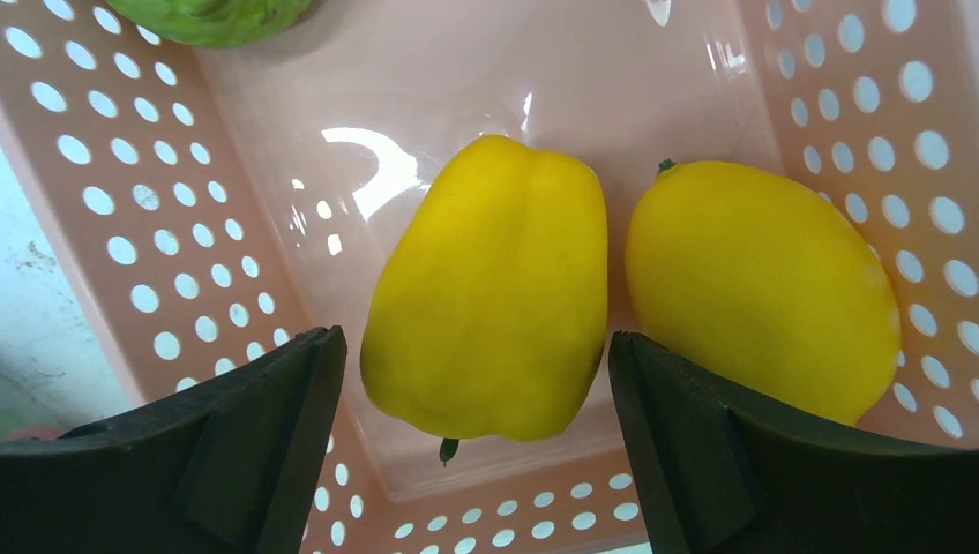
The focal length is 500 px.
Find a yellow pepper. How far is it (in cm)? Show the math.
Pixel: (487, 320)
Edge pixels: (384, 272), (604, 336)
Apparent size = √((604 - 384)² + (336 - 272)²) = 229 px
Physical size ≈ 6.3 cm
Distance = focal length × physical size / apparent size = 500 × 6.3 / 229 = 13.8 cm
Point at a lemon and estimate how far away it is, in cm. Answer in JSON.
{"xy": [760, 287], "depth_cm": 11.9}
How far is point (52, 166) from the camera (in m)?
0.131
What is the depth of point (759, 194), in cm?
12.5
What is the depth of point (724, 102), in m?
0.171
